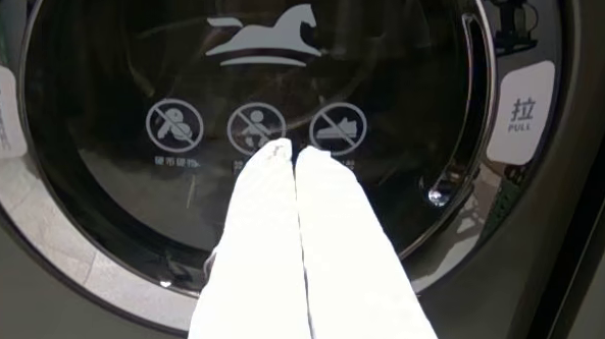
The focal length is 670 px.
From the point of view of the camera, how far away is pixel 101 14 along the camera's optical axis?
0.561 m

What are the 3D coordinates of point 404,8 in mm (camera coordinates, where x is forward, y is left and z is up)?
(579, -81, 131)

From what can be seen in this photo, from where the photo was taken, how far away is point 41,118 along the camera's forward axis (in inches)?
23.60

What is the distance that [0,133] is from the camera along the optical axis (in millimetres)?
600

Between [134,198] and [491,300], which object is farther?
[491,300]

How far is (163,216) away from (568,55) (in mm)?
394

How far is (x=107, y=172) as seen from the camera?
64.3cm

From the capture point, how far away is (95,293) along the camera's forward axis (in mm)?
701

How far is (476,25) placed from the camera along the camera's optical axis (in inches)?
23.16

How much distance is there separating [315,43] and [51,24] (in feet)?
0.726

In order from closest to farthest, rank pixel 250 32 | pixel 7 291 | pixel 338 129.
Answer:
pixel 250 32 < pixel 338 129 < pixel 7 291

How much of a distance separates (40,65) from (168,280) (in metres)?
0.254

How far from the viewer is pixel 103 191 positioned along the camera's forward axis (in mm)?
654

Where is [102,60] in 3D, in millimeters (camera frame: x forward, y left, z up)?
(583, 173, 94)

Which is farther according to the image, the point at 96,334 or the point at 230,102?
the point at 96,334

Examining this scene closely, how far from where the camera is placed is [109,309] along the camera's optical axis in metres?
0.719

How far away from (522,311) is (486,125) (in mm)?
260

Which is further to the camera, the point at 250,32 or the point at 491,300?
the point at 491,300

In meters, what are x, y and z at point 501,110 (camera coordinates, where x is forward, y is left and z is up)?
(0.627, -0.173, 0.051)

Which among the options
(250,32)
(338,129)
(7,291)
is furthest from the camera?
(7,291)

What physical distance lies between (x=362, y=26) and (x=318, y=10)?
0.040 meters

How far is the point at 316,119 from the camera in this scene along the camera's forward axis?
627mm

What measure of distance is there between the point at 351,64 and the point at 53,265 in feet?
1.178
